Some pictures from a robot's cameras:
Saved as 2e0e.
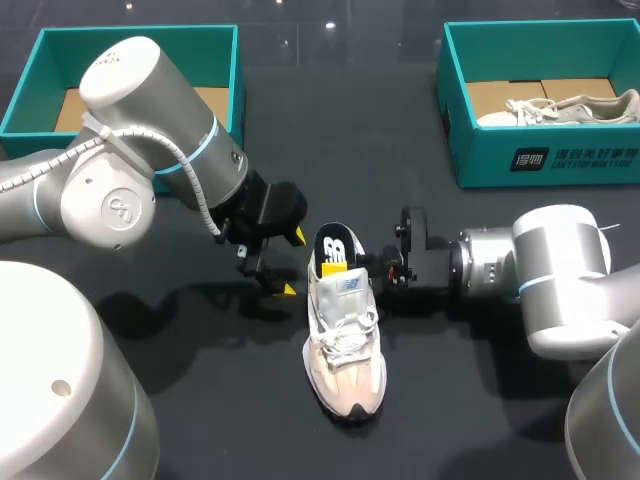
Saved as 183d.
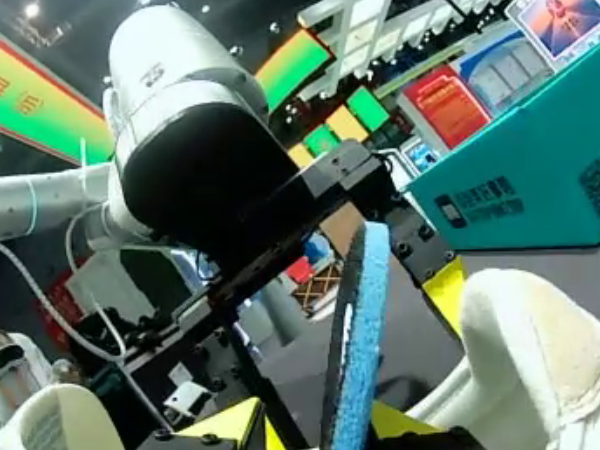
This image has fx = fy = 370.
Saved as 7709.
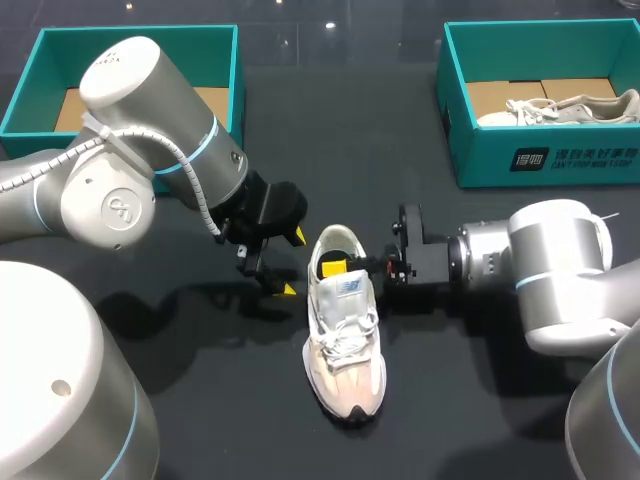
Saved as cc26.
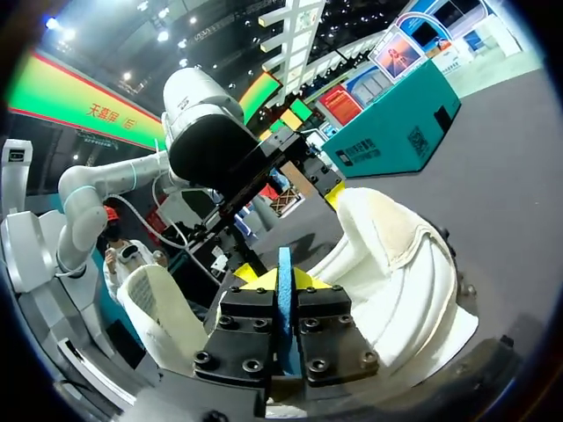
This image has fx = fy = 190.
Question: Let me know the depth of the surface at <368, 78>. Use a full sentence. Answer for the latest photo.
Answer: Looking through the camera, the surface at <368, 78> is about 5.93 meters away.

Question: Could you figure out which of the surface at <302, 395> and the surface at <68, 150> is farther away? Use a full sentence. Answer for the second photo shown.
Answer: Comparing the surface at <68, 150> and the surface at <302, 395>, the more distant object is the surface at <68, 150>.

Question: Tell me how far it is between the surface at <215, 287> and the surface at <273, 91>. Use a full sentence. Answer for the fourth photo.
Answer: The surface at <215, 287> and the surface at <273, 91> sit about 6.96 meters from each other.

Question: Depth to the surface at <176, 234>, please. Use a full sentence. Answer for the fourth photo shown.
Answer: The camera is separated from the surface at <176, 234> by 1.93 meters.

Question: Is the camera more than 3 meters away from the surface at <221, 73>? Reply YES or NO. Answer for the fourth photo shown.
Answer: YES.

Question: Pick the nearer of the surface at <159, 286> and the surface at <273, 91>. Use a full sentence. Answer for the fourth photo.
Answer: Looking at the surface at <159, 286> and the surface at <273, 91>, what sits nearer the lens is the surface at <159, 286>.

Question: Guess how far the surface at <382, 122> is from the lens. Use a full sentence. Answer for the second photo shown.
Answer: The camera depth at the surface at <382, 122> is 7.68 meters.

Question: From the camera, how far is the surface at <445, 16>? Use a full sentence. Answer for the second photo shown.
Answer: Seen from the camera, the surface at <445, 16> lies at a depth of 7.44 meters.

